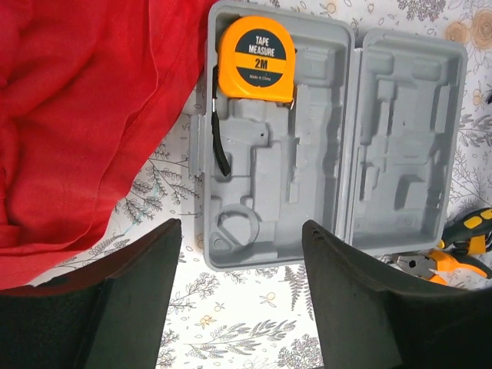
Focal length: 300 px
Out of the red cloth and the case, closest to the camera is the red cloth.
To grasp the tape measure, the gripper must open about 5.8 cm.
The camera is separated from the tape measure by 21.4 cm.
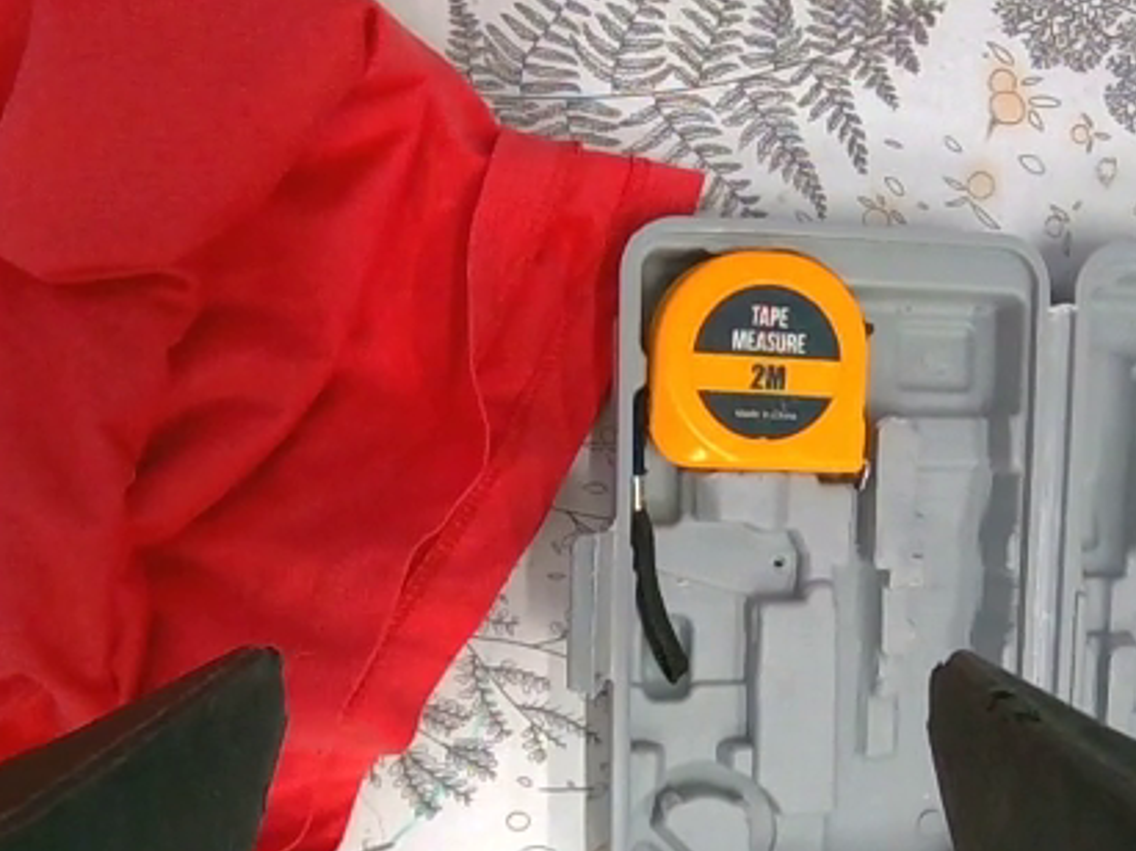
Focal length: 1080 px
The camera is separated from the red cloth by 25.7 cm.
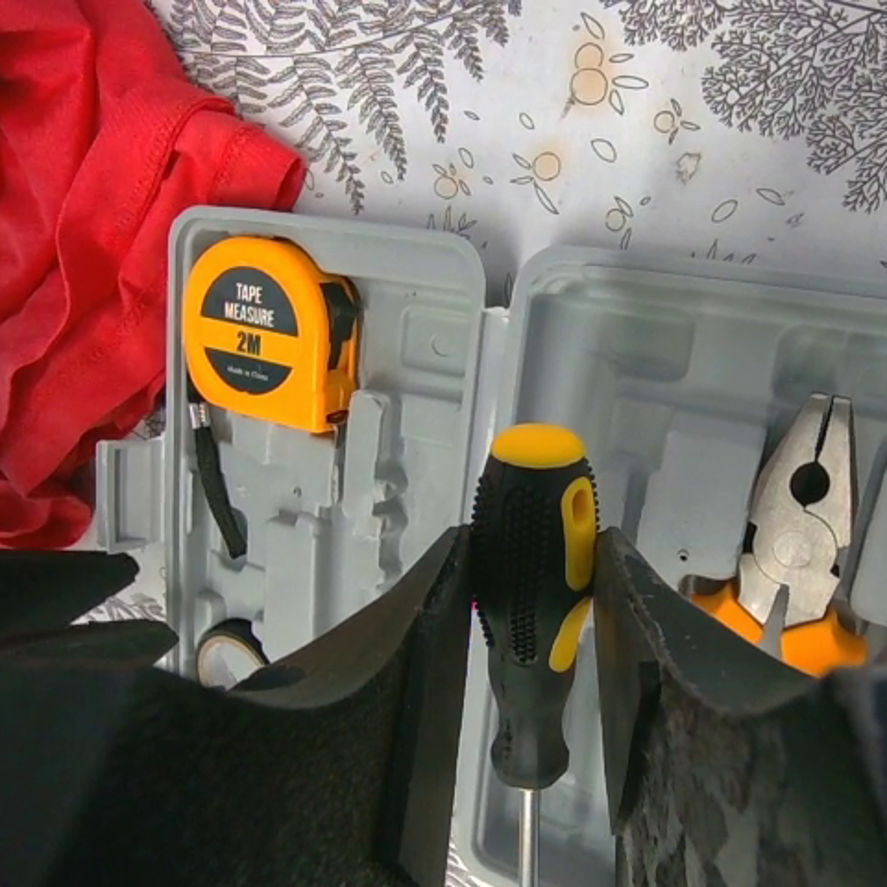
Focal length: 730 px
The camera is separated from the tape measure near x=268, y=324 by 22.5 cm.
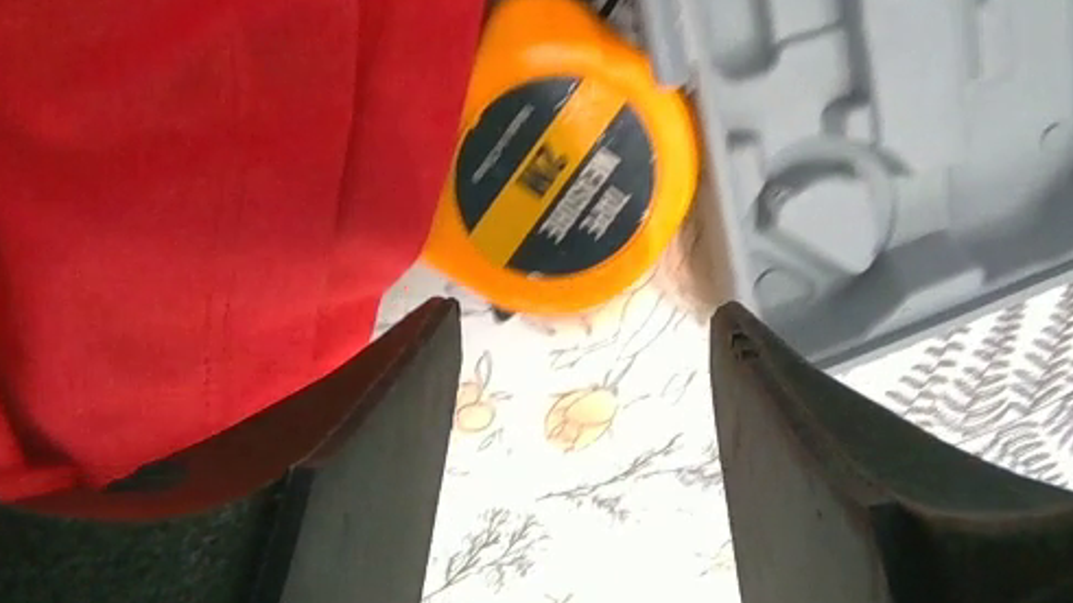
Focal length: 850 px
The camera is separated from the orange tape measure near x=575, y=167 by 16.7 cm.
